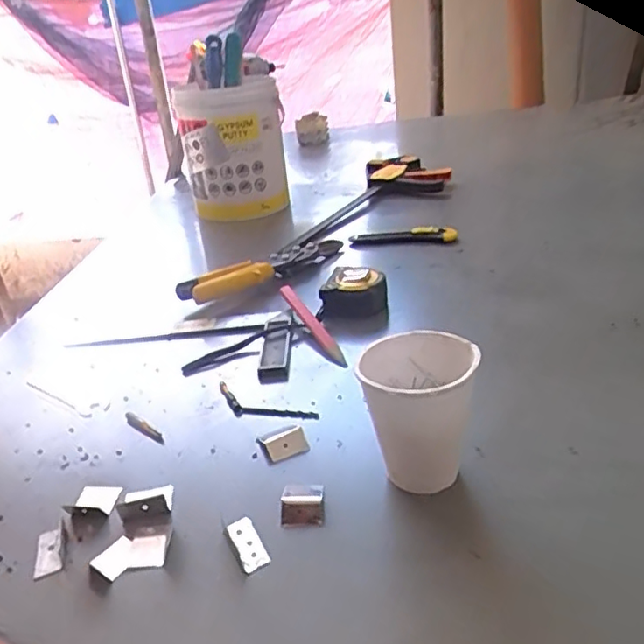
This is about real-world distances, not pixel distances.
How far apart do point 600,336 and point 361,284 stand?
241 millimetres

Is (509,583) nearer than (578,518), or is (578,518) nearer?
(509,583)

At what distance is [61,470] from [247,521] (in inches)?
6.95

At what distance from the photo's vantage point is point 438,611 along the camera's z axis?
1.070ft

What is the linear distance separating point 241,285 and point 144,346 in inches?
5.54

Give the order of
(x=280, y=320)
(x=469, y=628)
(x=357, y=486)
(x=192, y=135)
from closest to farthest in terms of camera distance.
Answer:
1. (x=469, y=628)
2. (x=357, y=486)
3. (x=280, y=320)
4. (x=192, y=135)

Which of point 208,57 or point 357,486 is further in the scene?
point 208,57

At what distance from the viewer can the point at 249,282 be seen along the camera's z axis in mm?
723

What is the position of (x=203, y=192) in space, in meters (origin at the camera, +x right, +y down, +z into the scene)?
(-0.207, -0.227, 1.051)

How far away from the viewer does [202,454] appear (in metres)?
0.47

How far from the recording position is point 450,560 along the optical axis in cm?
35.5

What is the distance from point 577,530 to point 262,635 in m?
0.20

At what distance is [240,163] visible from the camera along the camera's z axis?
1009mm

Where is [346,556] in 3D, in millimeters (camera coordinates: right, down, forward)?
(15, 143, 365)

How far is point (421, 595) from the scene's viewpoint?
0.34m

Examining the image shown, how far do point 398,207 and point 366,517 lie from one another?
2.501 feet

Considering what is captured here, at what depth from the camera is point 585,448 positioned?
42.7 centimetres

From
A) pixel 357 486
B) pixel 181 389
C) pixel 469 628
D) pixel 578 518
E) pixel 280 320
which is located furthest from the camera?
pixel 280 320

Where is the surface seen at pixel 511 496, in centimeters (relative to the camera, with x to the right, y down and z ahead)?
(12.5, 11.6, 39.8)

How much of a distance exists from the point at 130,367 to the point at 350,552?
0.33 m

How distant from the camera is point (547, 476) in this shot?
0.41 meters

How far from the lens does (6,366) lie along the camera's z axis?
623mm

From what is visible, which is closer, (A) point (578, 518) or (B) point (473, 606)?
(B) point (473, 606)
